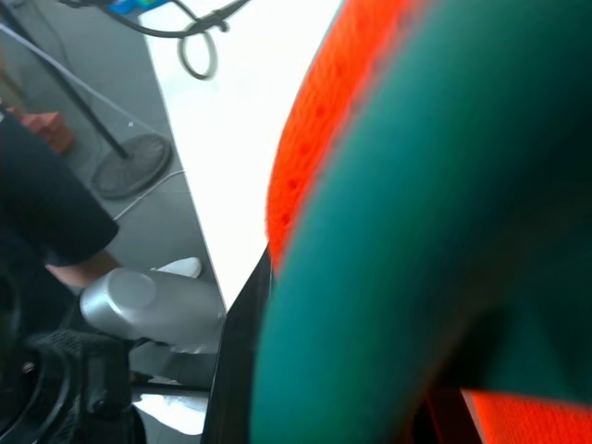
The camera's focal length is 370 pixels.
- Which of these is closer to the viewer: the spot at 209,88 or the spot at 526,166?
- the spot at 526,166
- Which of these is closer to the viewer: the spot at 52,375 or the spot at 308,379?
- the spot at 308,379
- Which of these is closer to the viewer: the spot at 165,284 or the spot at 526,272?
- the spot at 526,272
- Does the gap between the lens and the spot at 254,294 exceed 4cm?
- yes
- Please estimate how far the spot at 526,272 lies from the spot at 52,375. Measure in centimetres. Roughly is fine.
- 35cm
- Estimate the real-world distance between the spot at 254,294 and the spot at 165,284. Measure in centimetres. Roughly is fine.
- 38cm
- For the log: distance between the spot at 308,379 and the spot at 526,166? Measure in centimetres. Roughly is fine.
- 4cm
